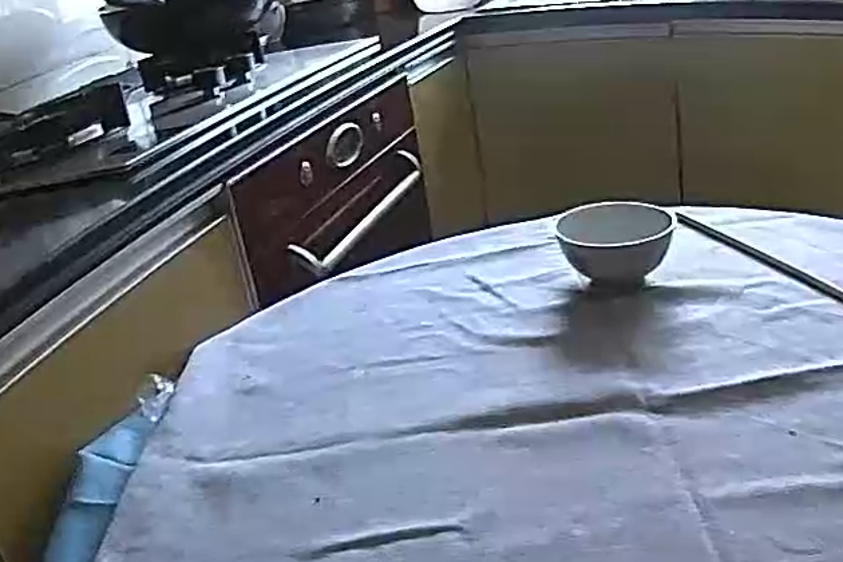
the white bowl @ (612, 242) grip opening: 10.0 cm
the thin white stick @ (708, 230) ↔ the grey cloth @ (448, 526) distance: 50.9 cm
